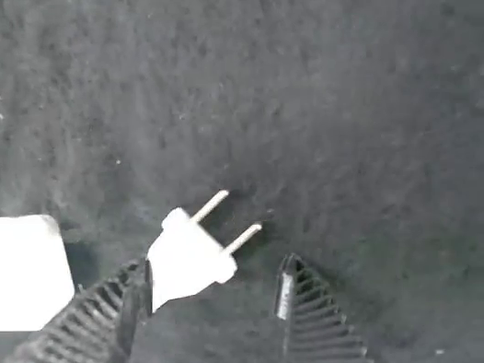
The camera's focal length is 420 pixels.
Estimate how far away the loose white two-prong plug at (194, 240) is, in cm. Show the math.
Actual size ≈ 2.4 cm
Endpoints: (181, 208), (213, 283)
Size in pixels = √((213 − 181)² + (283 − 208)²) = 82 px
Distance from the camera = focal length × actual size ÷ size in pixels = 420 × 2.4 ÷ 82 = 12.3 cm
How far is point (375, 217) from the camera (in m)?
0.115
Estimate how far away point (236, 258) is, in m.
0.124
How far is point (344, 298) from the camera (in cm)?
12.2
